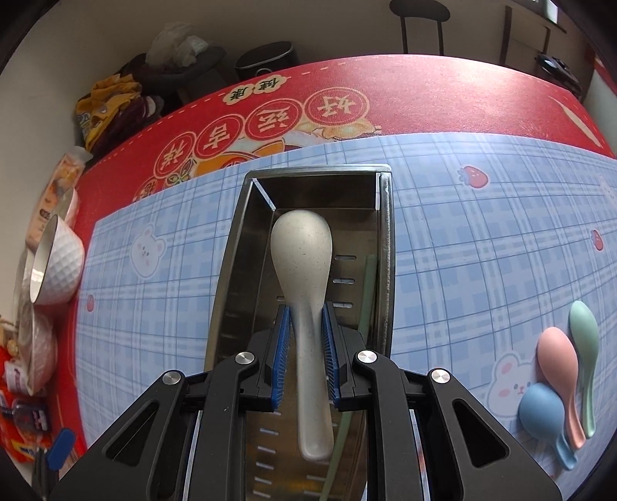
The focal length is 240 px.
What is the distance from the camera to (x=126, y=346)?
0.596ft

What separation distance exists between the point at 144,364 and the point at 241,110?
31.6 cm

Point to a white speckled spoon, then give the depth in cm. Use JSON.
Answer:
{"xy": [303, 254], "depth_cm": 12.4}

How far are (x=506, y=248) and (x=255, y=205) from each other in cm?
19.0

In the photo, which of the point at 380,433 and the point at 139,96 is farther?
the point at 139,96

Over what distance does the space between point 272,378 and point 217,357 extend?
62 millimetres

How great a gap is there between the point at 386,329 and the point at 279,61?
2.931ft

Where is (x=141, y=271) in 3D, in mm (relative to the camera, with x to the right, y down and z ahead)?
(-170, 16, 207)

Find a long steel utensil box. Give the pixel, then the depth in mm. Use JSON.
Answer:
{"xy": [231, 269], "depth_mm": 134}

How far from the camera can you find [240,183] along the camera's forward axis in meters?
0.211

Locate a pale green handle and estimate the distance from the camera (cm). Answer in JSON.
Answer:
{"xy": [368, 284], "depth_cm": 14.8}

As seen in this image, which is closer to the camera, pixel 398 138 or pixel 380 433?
pixel 380 433

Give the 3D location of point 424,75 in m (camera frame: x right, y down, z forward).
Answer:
(0.160, -0.240, 0.218)

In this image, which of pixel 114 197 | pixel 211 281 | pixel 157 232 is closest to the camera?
pixel 211 281

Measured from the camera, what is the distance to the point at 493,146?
6.35 inches

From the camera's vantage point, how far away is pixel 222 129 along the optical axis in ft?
0.842

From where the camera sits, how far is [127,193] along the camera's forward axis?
273 mm

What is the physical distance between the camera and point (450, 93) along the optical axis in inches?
7.79

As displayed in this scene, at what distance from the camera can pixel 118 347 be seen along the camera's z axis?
0.184m

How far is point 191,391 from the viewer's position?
2.58 inches
